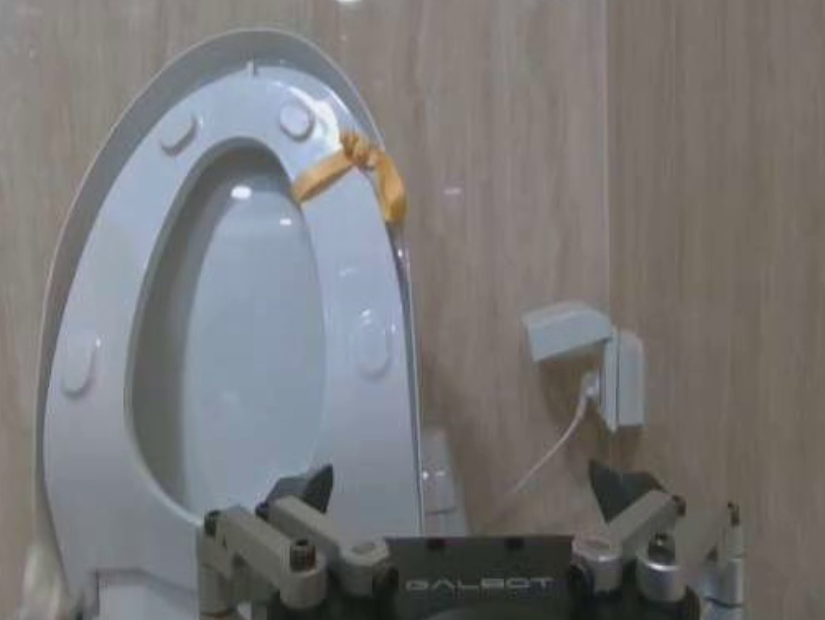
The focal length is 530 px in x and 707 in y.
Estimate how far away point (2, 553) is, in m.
0.825
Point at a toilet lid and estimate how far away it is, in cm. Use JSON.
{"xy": [228, 348], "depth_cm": 55.8}
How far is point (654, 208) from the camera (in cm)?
62.6
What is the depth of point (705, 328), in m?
0.507
